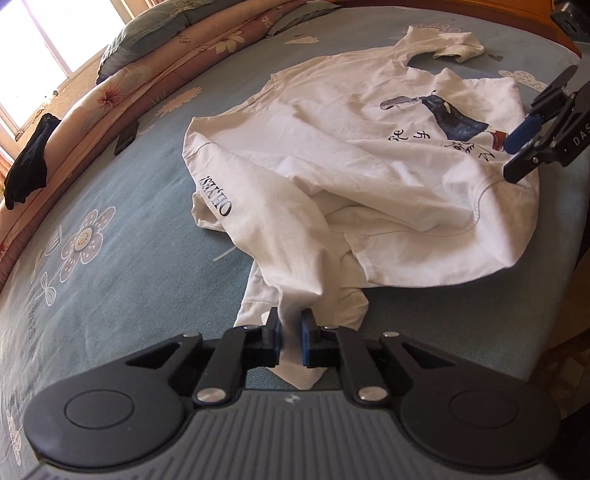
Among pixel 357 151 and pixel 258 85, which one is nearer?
pixel 357 151

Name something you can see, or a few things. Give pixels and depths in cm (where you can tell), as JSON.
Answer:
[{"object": "dark garment", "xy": [29, 158]}, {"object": "stacked quilts", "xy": [166, 74], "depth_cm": 73.5}, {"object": "pillow", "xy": [155, 26]}, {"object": "window", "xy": [33, 55]}]

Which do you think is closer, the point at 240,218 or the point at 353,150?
the point at 240,218

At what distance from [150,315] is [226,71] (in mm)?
738

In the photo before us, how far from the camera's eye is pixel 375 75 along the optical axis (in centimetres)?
37.7

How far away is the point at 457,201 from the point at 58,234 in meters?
0.76

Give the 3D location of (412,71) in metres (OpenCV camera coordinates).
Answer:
(0.199, -0.291, 0.349)

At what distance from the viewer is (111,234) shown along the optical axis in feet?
1.23

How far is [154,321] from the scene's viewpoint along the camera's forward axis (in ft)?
0.81

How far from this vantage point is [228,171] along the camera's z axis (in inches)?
11.04

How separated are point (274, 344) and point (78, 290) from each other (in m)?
0.40

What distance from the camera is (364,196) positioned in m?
0.20

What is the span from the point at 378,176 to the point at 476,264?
114 mm

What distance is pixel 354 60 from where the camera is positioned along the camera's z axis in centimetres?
43.4

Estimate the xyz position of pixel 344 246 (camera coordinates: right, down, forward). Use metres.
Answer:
(0.041, -0.002, 0.211)

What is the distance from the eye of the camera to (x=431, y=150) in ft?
0.69

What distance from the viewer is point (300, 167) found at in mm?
238

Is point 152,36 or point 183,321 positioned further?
point 152,36
